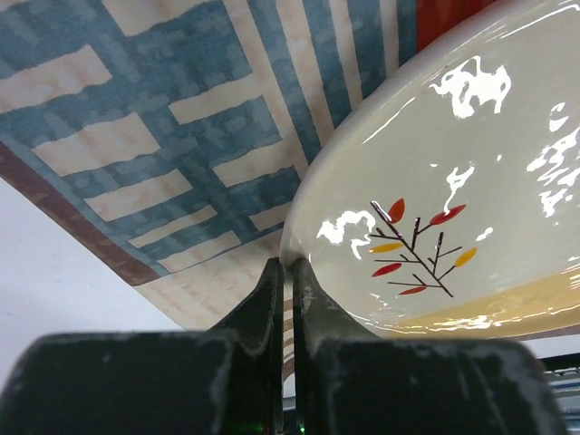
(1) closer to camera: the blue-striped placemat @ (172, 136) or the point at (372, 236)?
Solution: The blue-striped placemat @ (172, 136)
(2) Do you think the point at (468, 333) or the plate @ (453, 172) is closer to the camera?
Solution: The plate @ (453, 172)
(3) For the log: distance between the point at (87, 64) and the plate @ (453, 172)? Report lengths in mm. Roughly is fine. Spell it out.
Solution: One hundred eleven millimetres
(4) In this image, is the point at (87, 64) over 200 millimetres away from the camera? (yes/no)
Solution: No
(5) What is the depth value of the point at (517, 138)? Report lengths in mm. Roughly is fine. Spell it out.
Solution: One hundred eleven millimetres
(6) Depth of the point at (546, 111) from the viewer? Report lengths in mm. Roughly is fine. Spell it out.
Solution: One hundred four millimetres
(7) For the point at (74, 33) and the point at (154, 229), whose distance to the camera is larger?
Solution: The point at (154, 229)
